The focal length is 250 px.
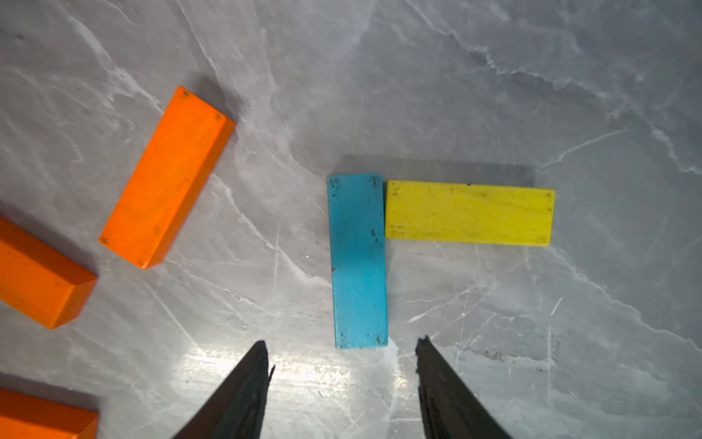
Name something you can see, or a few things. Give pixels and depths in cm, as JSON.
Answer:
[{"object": "yellow block", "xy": [469, 212], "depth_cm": 13.2}, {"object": "blue block", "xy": [358, 262], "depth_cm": 13.3}]

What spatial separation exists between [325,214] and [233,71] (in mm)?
91

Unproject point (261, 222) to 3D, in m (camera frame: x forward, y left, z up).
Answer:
(0.146, 0.049, -0.004)

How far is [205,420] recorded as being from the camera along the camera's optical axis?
0.200 feet

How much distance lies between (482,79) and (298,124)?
10.8cm

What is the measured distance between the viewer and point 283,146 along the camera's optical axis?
0.142 metres

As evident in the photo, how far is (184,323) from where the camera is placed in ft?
0.492

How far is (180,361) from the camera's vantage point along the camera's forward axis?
0.498 ft

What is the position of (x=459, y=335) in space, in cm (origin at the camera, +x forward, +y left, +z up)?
(15.2, -7.2, -7.0)

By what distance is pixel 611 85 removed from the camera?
0.141 meters

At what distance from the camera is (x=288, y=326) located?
0.151 m

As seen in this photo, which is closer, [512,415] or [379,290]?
[379,290]

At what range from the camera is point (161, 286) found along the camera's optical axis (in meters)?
0.148

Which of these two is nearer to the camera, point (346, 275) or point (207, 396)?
point (346, 275)

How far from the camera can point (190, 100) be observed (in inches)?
4.97

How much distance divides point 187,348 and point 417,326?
0.142m

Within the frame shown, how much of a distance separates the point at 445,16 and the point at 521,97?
61 mm
